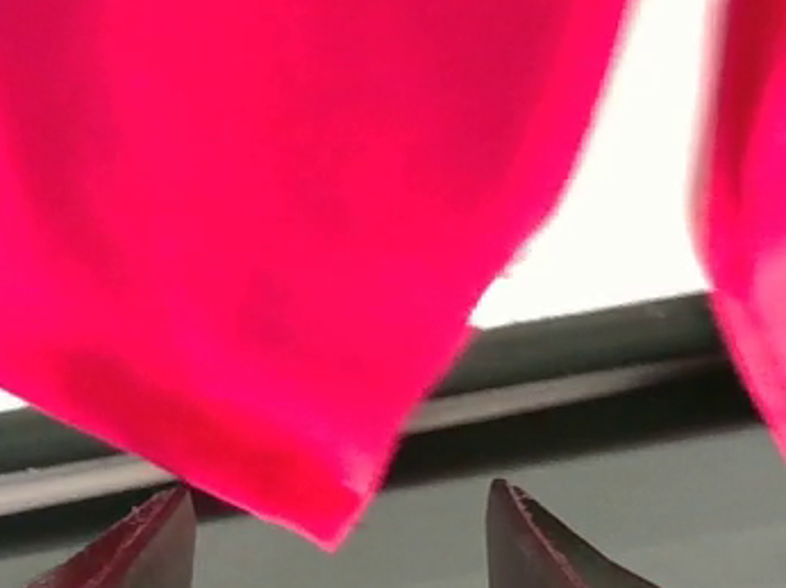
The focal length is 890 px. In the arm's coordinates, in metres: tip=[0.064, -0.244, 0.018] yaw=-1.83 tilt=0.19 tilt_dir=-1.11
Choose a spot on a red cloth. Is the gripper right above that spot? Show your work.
Red cloth: at (182, 141)
Spot straight below the gripper: (325, 463)
Offset right in the picture ~ -0.017 m
Offset up in the picture ~ 0.063 m
Picture right, in the arm's axes = (cos(yaw), sin(yaw)) = (cos(-1.83), sin(-1.83)) = (-0.256, -0.967)
Picture up, in the arm's axes = (-sin(yaw), cos(yaw)) = (0.967, -0.256)
Move = offset right * picture right + offset up * picture up = -0.017 * (-0.256, -0.967) + 0.063 * (0.967, -0.256) = (0.065, 0.000) m
Target = tip + move = (0.064, -0.244) + (0.065, 0.000) = (0.129, -0.244) m
Length of the move = sqrt(0.065**2 + 0.000**2) = 0.065 m
Lined up (within 0.02 m)? 0.065 >= 0.02, so no
